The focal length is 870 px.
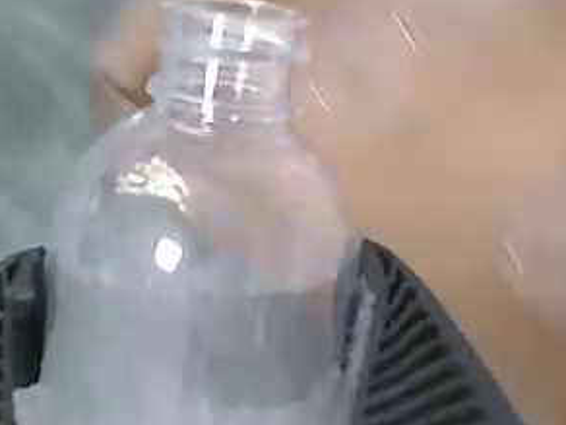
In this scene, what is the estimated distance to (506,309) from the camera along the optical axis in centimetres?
25.1

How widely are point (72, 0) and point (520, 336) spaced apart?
16.0cm

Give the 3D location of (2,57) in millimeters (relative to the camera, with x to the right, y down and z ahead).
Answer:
(-80, -44, 243)

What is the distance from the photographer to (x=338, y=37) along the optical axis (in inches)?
10.41

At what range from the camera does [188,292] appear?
0.113 metres

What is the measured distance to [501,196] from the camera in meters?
0.261

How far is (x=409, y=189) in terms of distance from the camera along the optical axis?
0.256 meters

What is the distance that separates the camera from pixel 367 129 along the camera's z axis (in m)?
0.258

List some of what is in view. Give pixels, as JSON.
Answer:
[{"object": "clear bottle", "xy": [198, 253]}]

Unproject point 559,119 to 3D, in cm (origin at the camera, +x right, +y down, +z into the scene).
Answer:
(8.4, -2.9, 27.2)

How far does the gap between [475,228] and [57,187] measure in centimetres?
11.9

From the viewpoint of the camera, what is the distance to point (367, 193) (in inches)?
9.94

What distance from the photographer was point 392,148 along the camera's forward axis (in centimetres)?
25.8
